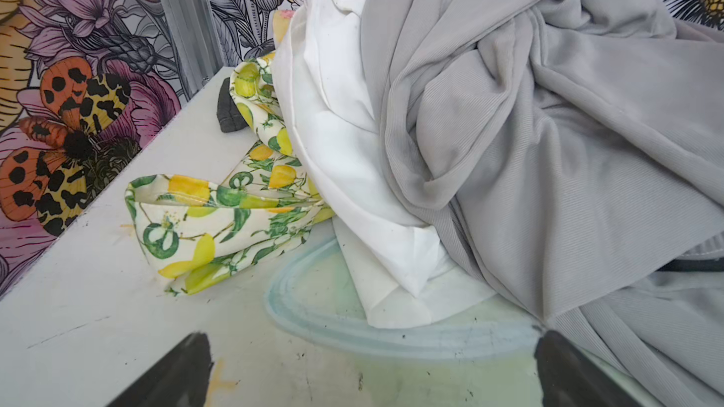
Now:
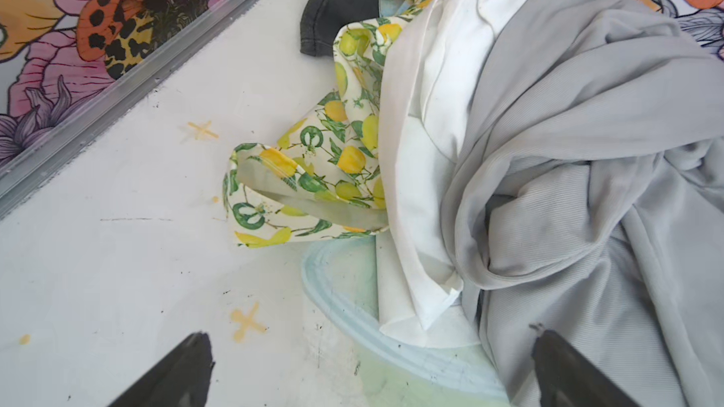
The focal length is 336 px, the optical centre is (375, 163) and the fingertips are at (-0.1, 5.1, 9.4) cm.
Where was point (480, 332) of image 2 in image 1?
[483, 273]
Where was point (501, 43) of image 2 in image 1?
[366, 18]
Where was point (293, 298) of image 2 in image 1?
[262, 337]
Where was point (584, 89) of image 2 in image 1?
[441, 2]
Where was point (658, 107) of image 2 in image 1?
out of view
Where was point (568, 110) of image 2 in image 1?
[437, 22]
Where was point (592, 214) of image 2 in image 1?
[498, 79]
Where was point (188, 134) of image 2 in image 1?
[121, 235]
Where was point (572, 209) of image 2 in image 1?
[472, 78]
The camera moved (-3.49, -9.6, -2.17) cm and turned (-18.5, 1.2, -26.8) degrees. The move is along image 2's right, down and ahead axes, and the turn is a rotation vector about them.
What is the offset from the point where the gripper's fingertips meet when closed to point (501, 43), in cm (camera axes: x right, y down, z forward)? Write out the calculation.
Match in image 1: (366, 18)
Lens distortion: small
Without the rotation = (366, 18) rotated by (18.5, -1.2, 26.8) degrees = (466, -119)
Parallax in y = -119 − 43 = -162 px
Pixels from centre = -119 − 163 = -282 px
Depth = (focal length × move down − pixels from centre × move ahead) / parallax = (336 × (-9.6) − (-282) × (-2.17)) / (-162) = (-3225.6 − 611.94) / (-162) = -3837.54 / (-162) = 23.7 cm
Right of the camera ≈ 8.9 cm
Down from the camera ≈ -7.9 cm
From the fingertips = (right, down, depth) − fingertips = (8.9, -7.9, 23.7) − (-0.1, 5.1, 9.4) = (9.0, -13.0, 14.3) cm
Would closing now pinch that exact spot? no
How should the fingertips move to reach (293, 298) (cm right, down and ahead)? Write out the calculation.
Match in image 1: (262, 337)
Lens distortion: small
Without the rotation = (262, 337) rotated by (18.5, -1.2, 26.8) degrees = (225, 156)
Parallax in y = 156 − 298 = -142 px
Pixels from centre = 156 − 163 = -7 px
Depth = (focal length × move down − pixels from centre × move ahead) / parallax = (336 × (-9.6) − (-7) × (-2.17)) / (-142) = (-3225.6 − 15.19) / (-142) = -3240.79 / (-142) = 22.8 cm
Right of the camera ≈ -5.6 cm
Down from the camera ≈ 8.6 cm
From the fingertips = (right, down, depth) − fingertips = (-5.6, 8.6, 22.8) − (-0.1, 5.1, 9.4) = (-5.5, 3.5, 13.4) cm
Would closing now pinch that exact spot? no
